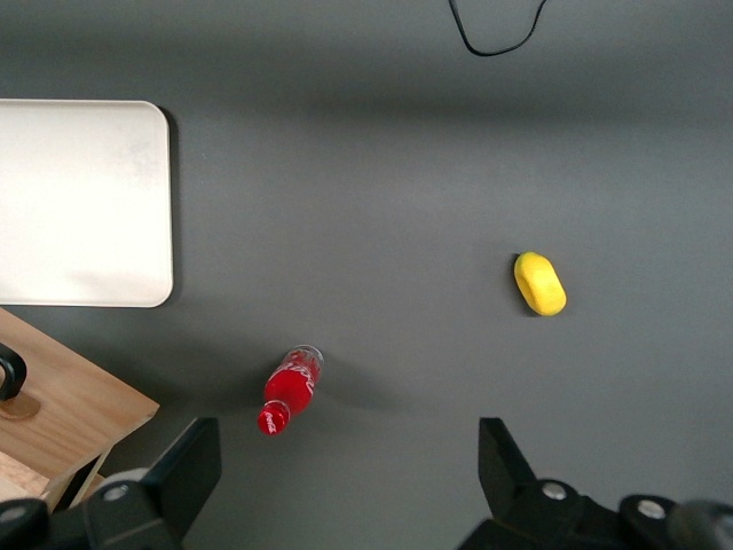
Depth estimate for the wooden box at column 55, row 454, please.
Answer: 31.8 cm
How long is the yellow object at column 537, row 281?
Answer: 8.6 cm
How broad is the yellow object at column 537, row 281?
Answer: 4.9 cm
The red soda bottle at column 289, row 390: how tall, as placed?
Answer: 19.3 cm
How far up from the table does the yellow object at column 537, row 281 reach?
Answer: 5.0 cm
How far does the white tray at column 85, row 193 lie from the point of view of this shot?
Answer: 58.5 cm
